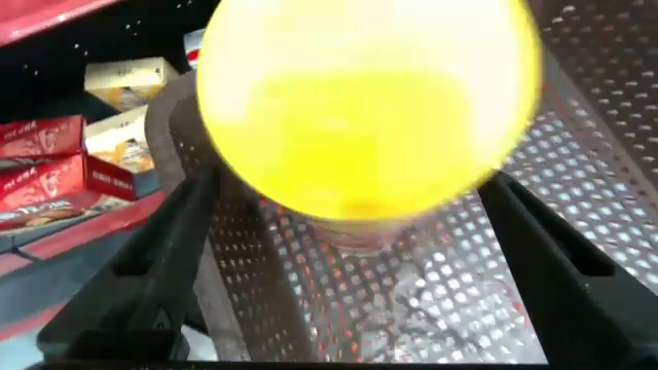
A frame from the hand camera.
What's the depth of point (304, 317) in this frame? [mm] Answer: around 302 mm
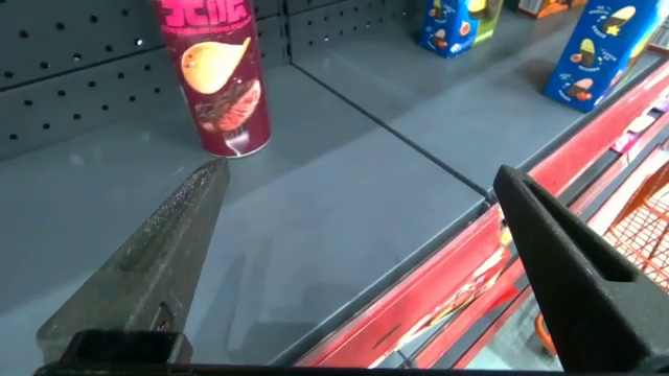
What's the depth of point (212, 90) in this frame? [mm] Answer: around 220 mm
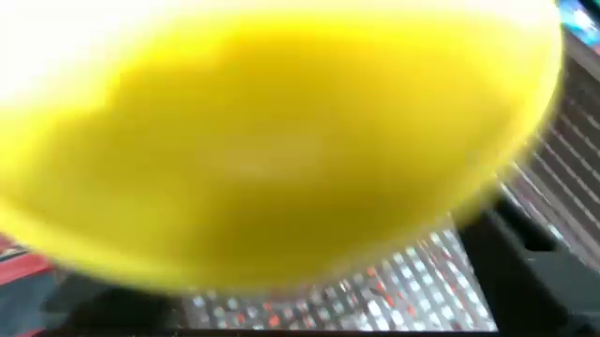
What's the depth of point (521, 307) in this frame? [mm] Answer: around 77 mm
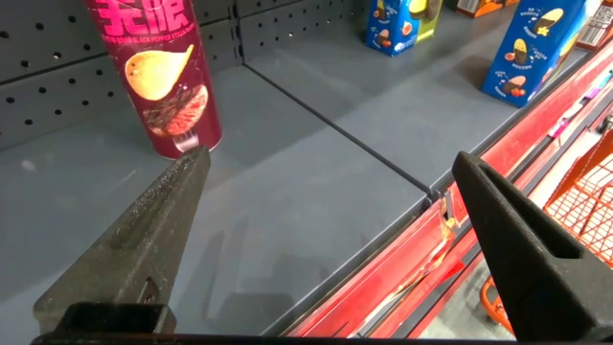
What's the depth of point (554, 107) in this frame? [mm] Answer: around 321 mm
